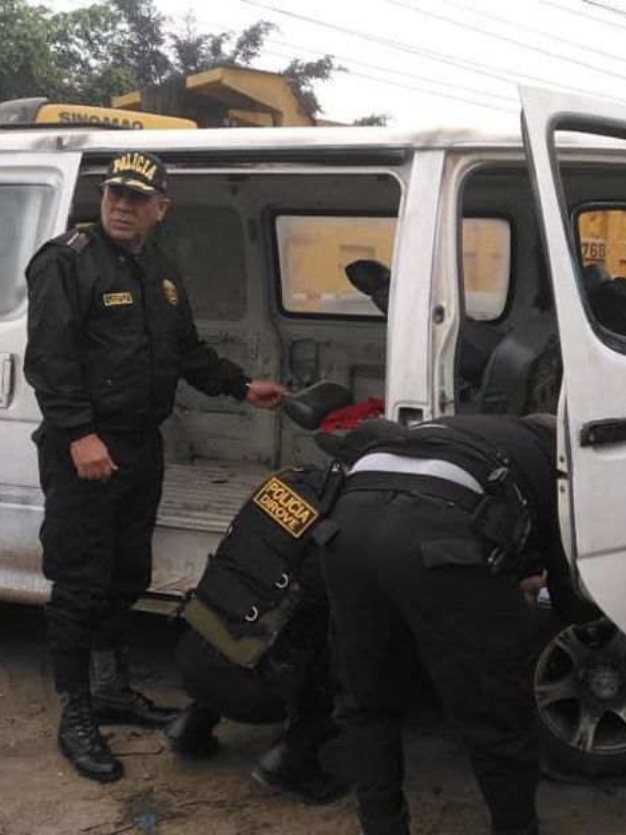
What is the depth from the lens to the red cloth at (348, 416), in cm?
482.8
